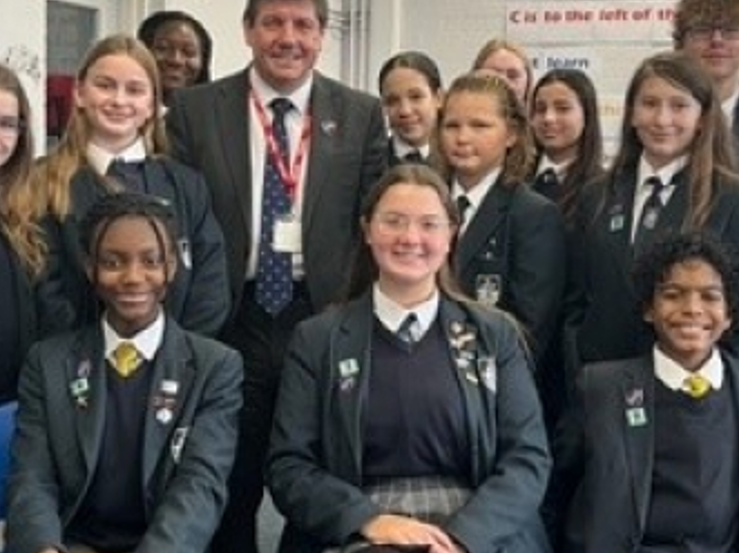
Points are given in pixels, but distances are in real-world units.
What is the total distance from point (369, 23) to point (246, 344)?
4.18 m

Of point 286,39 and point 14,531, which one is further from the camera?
point 286,39

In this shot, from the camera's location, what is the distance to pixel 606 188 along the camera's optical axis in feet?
9.49

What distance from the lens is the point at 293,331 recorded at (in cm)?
280

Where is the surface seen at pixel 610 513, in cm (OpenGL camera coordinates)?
(44, -43, -245)

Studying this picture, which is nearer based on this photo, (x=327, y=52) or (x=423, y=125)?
(x=423, y=125)

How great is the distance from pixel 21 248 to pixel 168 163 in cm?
36

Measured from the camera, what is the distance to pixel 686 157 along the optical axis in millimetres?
2778

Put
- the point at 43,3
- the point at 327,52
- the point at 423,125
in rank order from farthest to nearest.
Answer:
the point at 327,52
the point at 43,3
the point at 423,125

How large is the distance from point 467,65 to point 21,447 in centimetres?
466

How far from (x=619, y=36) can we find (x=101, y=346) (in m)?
4.51

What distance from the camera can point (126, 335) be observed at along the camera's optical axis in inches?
97.9

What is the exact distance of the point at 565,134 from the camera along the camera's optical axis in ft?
11.4

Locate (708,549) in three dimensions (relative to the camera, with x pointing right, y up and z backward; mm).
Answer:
(614, -494, -2451)

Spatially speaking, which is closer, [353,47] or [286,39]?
[286,39]

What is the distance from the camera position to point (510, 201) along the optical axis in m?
2.92

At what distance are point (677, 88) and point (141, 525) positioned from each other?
1.37 meters

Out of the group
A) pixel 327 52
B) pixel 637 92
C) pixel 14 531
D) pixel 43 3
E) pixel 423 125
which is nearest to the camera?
pixel 14 531

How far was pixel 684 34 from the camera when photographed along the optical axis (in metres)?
3.26

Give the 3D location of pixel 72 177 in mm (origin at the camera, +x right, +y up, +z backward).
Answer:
(-614, 206, -2747)

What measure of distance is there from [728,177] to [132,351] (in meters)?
1.24

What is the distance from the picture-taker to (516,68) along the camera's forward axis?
3.92 meters

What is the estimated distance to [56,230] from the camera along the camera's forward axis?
271 cm
